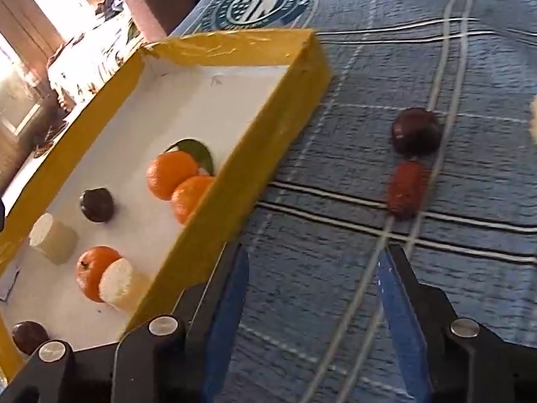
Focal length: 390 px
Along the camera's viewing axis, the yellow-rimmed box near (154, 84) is 37 cm out.
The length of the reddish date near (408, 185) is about 3 cm.
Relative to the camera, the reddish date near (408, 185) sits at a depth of 18 cm.
